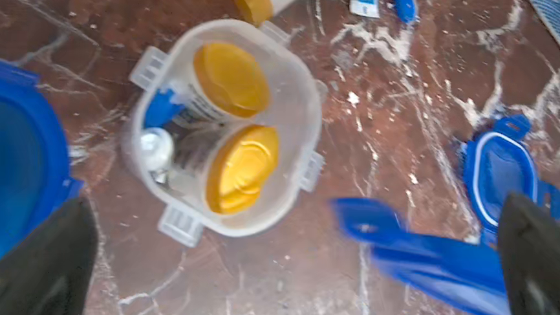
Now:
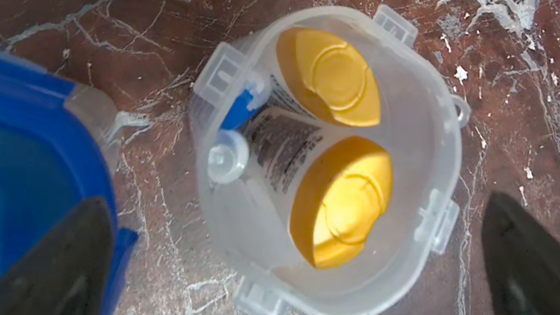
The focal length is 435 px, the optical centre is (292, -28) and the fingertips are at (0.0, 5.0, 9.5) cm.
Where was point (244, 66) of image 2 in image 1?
[166, 62]
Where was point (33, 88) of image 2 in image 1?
[12, 71]
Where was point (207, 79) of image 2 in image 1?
[139, 72]
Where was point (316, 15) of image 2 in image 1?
[216, 26]
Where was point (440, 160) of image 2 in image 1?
[308, 128]
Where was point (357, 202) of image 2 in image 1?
[253, 164]
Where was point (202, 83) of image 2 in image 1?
[136, 75]
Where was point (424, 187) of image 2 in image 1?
[298, 147]
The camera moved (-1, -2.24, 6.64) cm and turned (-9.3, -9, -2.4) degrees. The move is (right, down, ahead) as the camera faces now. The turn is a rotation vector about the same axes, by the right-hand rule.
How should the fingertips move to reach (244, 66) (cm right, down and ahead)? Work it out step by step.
Same point in image 1: (166, 62)
Lens distortion: small
With the camera's turn undone = (166, 62) rotated by (9.3, 9, 2.4) degrees = (237, -15)
Parallax in y = -15 - 66 = -81 px
Pixels from centre = -15 - (-28) = 13 px
Depth = (focal length * move down - pixels from centre * move ahead) / parallax = (435 * (-2.24) - 13 * 6.64) / (-81) = (-974.4 - 86.32) / (-81) = -1060.72 / (-81) = 13.1 cm
Right of the camera = (x - centre x) * depth / focal length = (244 - 292) * 13.1 / 435 = -1.4 cm
Down from the camera = (y - centre y) * depth / focal length = (66 - (-28)) * 13.1 / 435 = 2.8 cm
Offset = (right, down, depth) - fingertips = (-1.4, 2.8, 13.1) - (0.0, 5.0, 9.5) = (-1.4, -2.2, 3.6) cm
Between the fingers? no
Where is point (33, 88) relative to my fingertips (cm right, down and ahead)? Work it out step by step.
Same point in image 1: (12, 71)
Lens distortion: small
With the camera's turn undone = (12, 71) rotated by (9.3, 9, 2.4) degrees = (103, -16)
Parallax in y = -16 - 88 = -104 px
Pixels from centre = -16 - (-28) = 12 px
Depth = (focal length * move down - pixels from centre * move ahead) / parallax = (435 * (-2.24) - 12 * 6.64) / (-104) = (-974.4 - 79.68) / (-104) = -1054.08 / (-104) = 10.1 cm
Right of the camera ~ -6.0 cm
Down from the camera ~ 2.5 cm
Offset = (right, down, depth) - fingertips = (-6.0, 2.5, 10.1) - (0.0, 5.0, 9.5) = (-6.0, -2.5, 0.6) cm
Between the fingers? no
